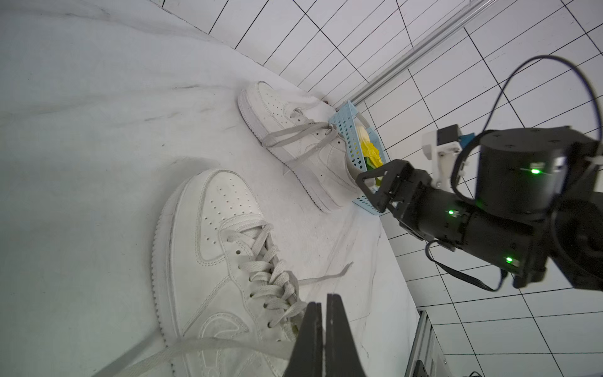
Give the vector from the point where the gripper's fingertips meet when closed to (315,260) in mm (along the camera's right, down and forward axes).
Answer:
(7, 67, 275)

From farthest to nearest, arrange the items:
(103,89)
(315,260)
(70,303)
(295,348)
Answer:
(315,260) → (103,89) → (70,303) → (295,348)

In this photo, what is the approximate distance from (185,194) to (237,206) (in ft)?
0.16

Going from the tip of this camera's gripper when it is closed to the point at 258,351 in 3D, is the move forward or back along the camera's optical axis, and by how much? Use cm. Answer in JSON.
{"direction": "forward", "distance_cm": 4.2}

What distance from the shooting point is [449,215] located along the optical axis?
0.21 meters

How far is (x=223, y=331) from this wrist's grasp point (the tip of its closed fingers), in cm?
9.0

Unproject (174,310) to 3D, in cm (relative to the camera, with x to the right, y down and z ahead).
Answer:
(-10.8, 8.9, 16.5)

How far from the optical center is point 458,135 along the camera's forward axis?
244mm

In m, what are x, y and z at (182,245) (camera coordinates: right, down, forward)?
(-0.110, 0.045, 0.179)

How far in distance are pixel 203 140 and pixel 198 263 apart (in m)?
0.17

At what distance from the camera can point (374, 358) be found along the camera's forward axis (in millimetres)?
396

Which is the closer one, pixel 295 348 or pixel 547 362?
pixel 295 348

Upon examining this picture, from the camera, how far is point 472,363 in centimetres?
59.6

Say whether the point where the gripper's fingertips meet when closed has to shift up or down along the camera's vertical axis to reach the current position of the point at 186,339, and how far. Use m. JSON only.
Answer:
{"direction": "down", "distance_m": 0.049}

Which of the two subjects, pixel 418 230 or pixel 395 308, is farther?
pixel 395 308

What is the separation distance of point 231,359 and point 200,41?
1.368 feet

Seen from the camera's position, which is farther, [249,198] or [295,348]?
[249,198]

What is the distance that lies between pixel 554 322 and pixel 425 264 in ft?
0.94

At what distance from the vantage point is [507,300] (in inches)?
21.64

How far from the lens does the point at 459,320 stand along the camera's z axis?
61.2cm

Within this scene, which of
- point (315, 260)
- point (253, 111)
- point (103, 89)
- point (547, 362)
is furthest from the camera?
point (547, 362)

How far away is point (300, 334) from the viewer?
2.79 inches

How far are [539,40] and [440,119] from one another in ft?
0.81

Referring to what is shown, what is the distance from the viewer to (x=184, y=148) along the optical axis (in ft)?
0.83

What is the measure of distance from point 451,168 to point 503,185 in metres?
0.09

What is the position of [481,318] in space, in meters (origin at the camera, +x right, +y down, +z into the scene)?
(0.468, 0.333, 0.582)

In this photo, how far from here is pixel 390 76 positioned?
68.5cm
